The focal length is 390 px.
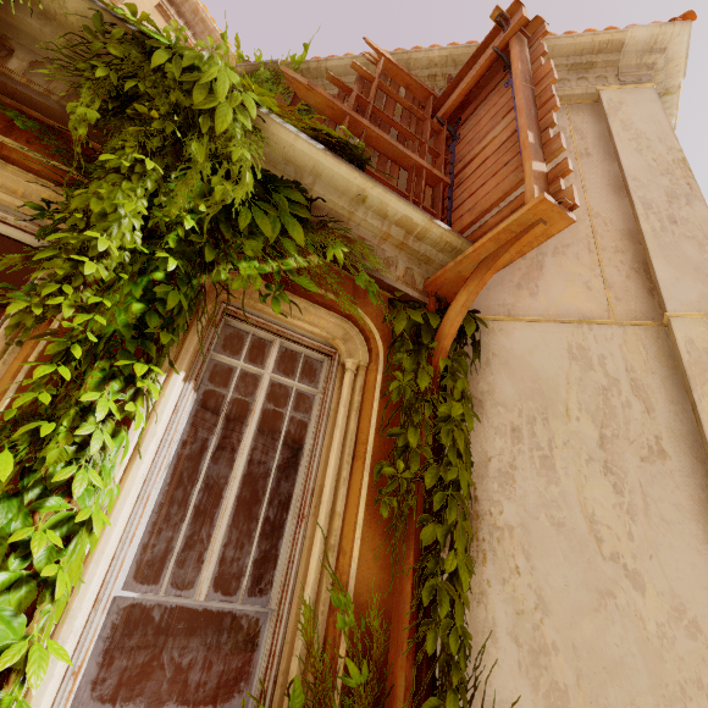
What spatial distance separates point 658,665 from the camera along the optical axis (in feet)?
8.06

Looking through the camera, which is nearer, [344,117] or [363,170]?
[363,170]

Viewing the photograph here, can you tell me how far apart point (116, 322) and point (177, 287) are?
0.47 metres

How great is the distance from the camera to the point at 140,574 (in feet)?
21.7

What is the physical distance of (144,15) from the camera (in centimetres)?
256

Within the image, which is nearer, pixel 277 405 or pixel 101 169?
pixel 101 169

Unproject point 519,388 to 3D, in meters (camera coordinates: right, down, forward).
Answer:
(1.49, 0.30, 3.48)

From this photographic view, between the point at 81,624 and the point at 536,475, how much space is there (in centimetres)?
308

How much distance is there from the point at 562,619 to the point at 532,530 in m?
0.55

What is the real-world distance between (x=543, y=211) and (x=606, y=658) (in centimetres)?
304

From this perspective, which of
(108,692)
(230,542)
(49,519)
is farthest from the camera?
(230,542)

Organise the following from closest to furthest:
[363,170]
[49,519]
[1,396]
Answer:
[49,519]
[1,396]
[363,170]

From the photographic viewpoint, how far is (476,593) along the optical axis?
2.80m

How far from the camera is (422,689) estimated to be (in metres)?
2.42

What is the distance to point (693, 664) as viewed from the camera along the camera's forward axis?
2.43 meters

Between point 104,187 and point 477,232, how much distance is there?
3.15 meters

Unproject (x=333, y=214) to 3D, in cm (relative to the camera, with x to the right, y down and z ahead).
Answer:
(-18, -128, 352)

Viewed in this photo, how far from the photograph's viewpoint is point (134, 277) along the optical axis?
8.36 feet

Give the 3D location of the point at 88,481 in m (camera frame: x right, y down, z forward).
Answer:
(-1.39, 0.67, 2.12)

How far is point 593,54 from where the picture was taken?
5.28m

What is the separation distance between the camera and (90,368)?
2353 millimetres

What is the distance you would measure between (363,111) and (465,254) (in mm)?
2461

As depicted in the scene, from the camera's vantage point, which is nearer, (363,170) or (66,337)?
(66,337)
